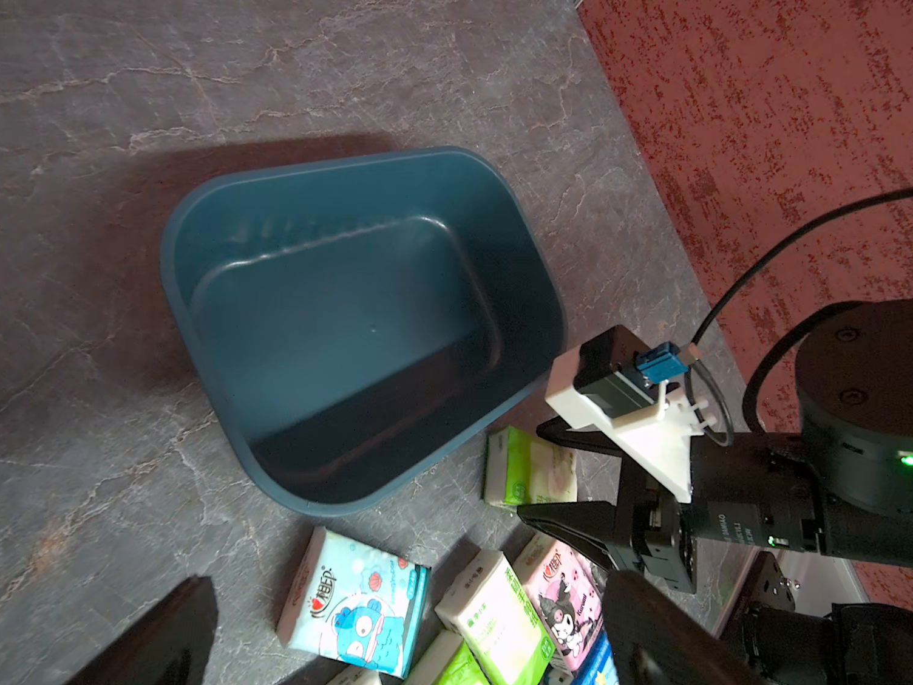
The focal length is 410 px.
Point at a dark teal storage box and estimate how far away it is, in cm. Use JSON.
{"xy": [336, 207], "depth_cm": 26.8}
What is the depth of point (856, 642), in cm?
33.5
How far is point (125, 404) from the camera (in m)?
0.209
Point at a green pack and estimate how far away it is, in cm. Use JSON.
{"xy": [522, 467], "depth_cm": 29.8}
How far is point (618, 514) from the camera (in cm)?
23.2
